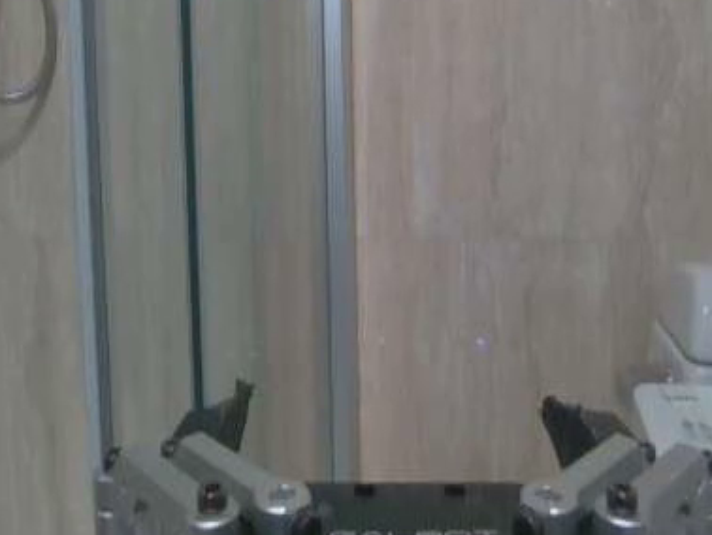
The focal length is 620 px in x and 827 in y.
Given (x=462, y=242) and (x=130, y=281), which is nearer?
(x=130, y=281)

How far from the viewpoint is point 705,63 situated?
0.699 metres

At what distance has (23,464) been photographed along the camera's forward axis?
0.959 m

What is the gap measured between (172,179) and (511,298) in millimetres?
490

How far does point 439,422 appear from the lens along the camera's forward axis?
767 millimetres

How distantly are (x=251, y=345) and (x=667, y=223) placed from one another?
0.506 metres

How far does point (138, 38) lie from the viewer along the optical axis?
1.176 ft

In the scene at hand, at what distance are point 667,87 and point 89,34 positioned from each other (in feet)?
2.112

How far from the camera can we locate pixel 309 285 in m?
0.714

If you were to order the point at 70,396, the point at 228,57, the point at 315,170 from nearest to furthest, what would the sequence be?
the point at 228,57 → the point at 315,170 → the point at 70,396

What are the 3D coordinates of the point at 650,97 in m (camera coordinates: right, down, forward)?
(0.352, -0.153, 0.714)

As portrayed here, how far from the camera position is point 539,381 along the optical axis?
29.26 inches

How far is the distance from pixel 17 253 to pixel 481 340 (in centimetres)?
68.5

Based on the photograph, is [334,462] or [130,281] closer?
[130,281]

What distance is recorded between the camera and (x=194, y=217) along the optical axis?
0.390 meters

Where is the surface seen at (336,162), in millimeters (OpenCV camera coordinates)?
(-26, -96, 747)

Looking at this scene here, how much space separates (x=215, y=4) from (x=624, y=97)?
51.1 cm

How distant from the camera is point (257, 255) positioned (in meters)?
0.567

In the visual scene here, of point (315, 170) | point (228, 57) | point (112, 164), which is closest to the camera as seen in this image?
point (112, 164)

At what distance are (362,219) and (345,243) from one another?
0.123ft

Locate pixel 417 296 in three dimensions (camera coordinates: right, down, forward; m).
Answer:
(0.075, 0.027, 0.773)

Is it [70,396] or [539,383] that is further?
[70,396]

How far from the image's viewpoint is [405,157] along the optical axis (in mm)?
771
